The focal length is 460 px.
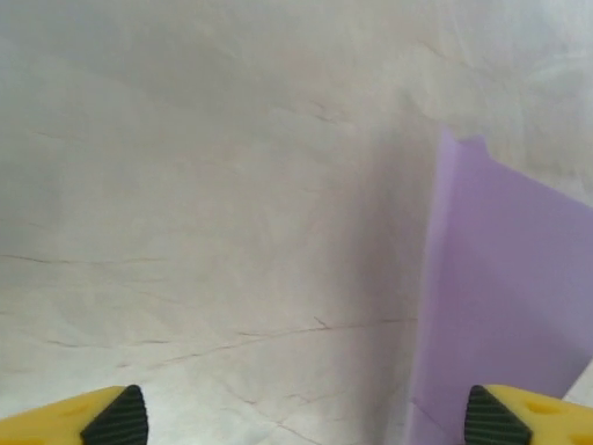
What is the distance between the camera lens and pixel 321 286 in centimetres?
17.6

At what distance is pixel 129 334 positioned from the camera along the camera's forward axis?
138 mm

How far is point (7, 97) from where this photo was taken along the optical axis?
0.119 m

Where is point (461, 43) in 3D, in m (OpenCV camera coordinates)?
(0.077, -0.084, 0.213)

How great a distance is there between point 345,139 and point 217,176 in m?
0.056

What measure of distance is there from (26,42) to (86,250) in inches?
2.27

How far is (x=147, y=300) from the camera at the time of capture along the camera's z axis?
14.0cm

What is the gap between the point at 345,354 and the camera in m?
0.184

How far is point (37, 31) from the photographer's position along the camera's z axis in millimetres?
123

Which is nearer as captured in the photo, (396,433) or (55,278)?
(55,278)

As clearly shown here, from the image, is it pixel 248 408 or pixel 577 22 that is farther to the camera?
pixel 577 22

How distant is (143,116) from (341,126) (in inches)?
2.95

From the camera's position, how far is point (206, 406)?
0.152 m

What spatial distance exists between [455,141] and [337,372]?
11.9cm

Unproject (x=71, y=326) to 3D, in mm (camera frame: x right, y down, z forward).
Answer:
(-64, 30, 129)

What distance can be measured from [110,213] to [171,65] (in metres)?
0.049

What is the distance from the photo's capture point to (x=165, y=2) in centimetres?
14.0

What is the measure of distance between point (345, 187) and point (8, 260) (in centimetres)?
11.6

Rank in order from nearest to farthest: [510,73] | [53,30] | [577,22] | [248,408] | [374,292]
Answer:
[53,30], [248,408], [374,292], [510,73], [577,22]

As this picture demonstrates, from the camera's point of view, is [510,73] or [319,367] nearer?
[319,367]

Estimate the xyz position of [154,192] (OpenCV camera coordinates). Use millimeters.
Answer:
(-44, -9, 140)

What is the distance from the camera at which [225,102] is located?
0.498 ft

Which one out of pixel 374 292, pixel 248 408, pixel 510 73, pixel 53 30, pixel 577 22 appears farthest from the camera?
pixel 577 22
